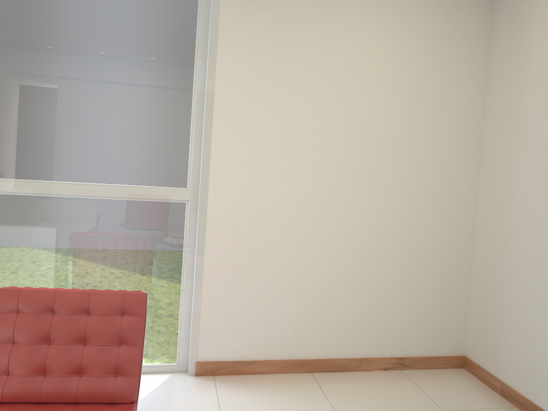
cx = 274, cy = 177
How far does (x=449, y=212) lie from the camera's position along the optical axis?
359cm

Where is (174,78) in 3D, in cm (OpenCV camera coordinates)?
(-67, -67, 319)

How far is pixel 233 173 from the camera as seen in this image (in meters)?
3.23

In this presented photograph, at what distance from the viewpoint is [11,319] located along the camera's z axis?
2231 mm

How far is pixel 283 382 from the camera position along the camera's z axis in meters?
3.23

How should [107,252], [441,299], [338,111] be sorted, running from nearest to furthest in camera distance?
[107,252] < [338,111] < [441,299]

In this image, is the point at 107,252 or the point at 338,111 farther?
the point at 338,111

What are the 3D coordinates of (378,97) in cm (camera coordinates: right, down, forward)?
(76, -58, 343)

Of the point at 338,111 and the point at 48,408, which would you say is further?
the point at 338,111

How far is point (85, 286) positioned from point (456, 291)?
270 cm

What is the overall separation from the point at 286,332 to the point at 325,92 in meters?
1.73

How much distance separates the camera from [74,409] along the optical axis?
214cm

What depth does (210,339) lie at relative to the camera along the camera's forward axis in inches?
128

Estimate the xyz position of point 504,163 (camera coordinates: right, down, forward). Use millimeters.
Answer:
(1640, -100, 3364)

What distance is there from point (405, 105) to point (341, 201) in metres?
0.85

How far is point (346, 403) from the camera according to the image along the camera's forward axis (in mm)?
3007

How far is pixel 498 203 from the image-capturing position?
341cm

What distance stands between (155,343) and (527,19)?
3365mm

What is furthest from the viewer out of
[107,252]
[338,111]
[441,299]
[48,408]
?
[441,299]

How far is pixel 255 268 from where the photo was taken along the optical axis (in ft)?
10.8

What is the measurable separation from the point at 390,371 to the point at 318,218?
129 cm

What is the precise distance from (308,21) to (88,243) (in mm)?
2116

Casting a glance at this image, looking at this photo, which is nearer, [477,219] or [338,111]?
[338,111]
